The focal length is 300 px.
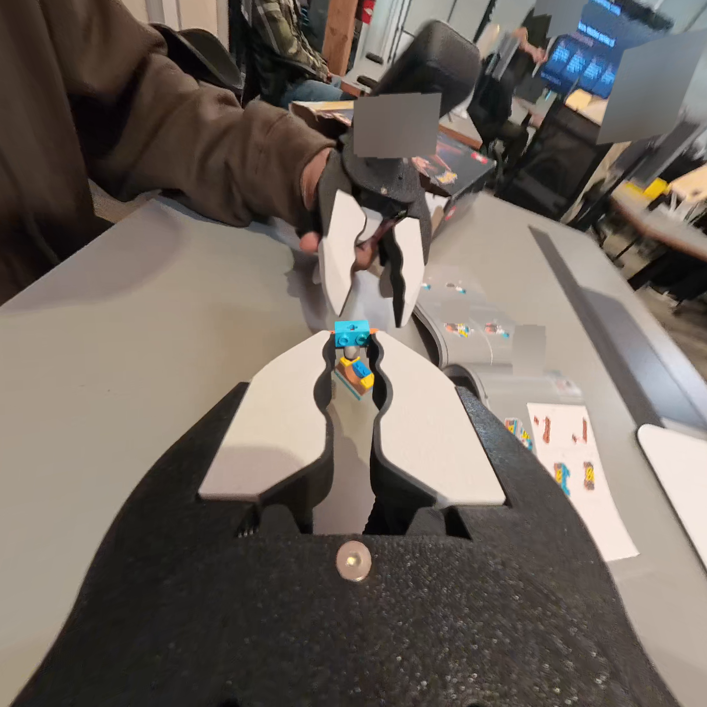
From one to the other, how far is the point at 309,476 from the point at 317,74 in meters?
2.18

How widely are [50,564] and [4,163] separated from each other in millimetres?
235

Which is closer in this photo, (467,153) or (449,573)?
(449,573)

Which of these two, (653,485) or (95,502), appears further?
(653,485)

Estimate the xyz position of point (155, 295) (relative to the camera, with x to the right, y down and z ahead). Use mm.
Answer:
(-162, -48, 242)

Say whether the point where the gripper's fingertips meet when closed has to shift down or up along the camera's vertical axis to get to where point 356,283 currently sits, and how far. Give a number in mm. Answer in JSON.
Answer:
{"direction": "up", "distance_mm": 70}

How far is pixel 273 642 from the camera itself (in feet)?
0.14

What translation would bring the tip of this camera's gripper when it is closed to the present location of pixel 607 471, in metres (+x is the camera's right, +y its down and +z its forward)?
(0.231, 0.115, 0.125)

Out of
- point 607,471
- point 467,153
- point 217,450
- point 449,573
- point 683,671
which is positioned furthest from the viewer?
point 467,153

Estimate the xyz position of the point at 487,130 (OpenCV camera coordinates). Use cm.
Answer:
(154.7, -257.6, 342.7)

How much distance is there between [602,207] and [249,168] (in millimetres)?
2853

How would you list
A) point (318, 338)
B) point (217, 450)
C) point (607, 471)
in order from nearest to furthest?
point (217, 450)
point (318, 338)
point (607, 471)

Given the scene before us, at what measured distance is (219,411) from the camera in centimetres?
8.3

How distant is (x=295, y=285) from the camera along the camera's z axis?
300 mm

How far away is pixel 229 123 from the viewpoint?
0.28m

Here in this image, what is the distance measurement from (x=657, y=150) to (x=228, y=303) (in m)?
2.20

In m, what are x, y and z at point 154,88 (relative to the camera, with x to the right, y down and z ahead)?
(-0.182, -0.243, 0.272)

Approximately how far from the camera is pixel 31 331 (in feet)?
0.64

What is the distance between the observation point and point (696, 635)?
202 mm

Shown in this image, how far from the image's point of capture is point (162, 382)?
0.660 feet

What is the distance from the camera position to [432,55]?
0.532 ft

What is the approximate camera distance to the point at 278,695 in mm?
37

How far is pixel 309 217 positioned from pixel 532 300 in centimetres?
33.5

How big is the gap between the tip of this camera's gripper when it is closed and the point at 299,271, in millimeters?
194

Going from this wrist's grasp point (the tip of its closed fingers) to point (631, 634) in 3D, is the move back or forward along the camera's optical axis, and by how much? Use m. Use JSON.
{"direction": "back", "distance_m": 0.098}

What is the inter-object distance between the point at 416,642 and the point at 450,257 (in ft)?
1.47

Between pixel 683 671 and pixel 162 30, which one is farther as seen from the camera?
pixel 162 30
